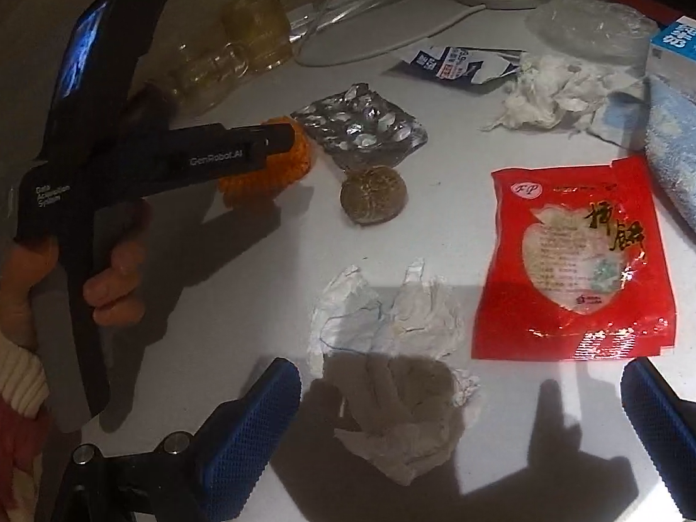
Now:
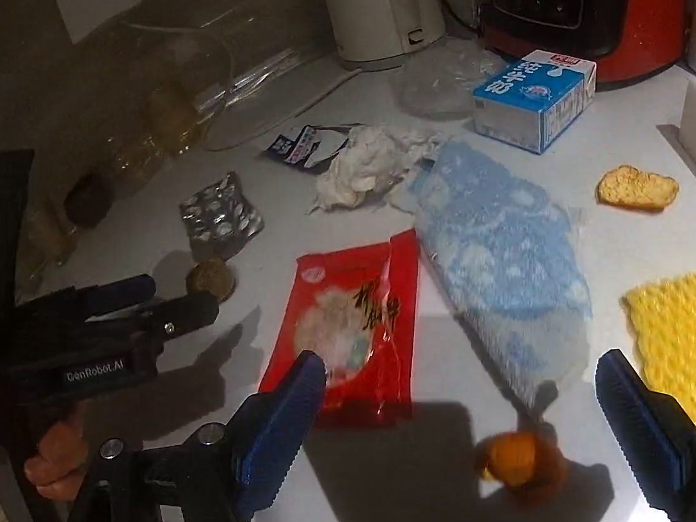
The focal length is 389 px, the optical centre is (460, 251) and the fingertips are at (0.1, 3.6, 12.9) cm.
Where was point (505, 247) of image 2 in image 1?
out of view
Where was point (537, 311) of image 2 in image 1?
out of view
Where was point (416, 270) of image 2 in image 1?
[650, 196]
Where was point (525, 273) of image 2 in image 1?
out of view
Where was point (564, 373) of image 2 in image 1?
out of view
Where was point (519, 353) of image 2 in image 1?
out of view
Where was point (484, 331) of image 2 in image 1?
out of view
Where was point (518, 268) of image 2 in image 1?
out of view
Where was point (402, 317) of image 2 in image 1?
[649, 240]
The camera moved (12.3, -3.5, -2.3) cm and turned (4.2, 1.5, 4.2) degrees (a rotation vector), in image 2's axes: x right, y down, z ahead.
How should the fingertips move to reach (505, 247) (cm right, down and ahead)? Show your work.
Same point in image 1: out of view, so can't triangulate
Estimated depth ≈ 20.1 cm
Right of the camera = (x - centre x) · depth / focal length = (505 - 460) · 20.1 / 389 = 2.3 cm
Down from the camera = (y - centre y) · depth / focal length = (247 - 251) · 20.1 / 389 = -0.2 cm
From the fingertips = (right, down, depth) - fingertips = (2.3, -0.2, 20.1) - (0.1, 3.6, 12.9) = (2.2, -3.8, 7.2) cm
If I closed now, would that point be between the fingertips? no
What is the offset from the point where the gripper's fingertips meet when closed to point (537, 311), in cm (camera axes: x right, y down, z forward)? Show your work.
Same point in image 1: out of view, so can't triangulate
Estimated depth ≈ 17.8 cm
Right of the camera = (x - centre x) · depth / focal length = (537 - 460) · 17.8 / 389 = 3.5 cm
Down from the camera = (y - centre y) · depth / focal length = (311 - 251) · 17.8 / 389 = 2.7 cm
From the fingertips = (right, down, depth) - fingertips = (3.5, 2.7, 17.8) - (0.1, 3.6, 12.9) = (3.4, -0.9, 4.9) cm
If I closed now, would that point be between the fingertips? no
